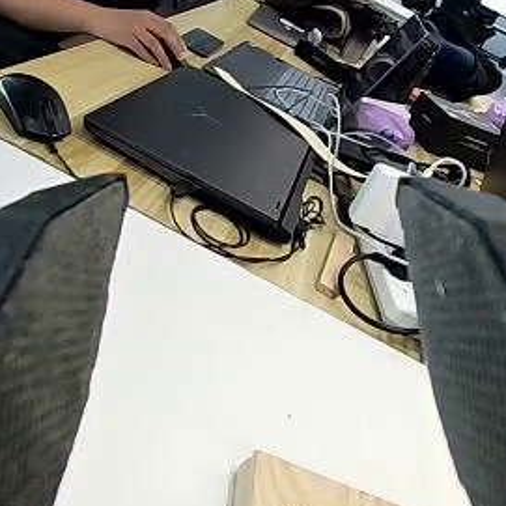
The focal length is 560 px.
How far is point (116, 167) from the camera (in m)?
0.59
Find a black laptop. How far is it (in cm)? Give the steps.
Position in the image: (185, 127)
Edge pixels: (131, 94), (300, 193)
Size in the image = sqrt((300 - 131)^2 + (193 - 94)^2) = 196 px
True size ≈ 24.3 cm
Depth = focal length * true size / size in the image = 560 * 24.3 / 196 = 69.4 cm
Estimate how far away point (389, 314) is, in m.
0.57
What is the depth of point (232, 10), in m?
1.57
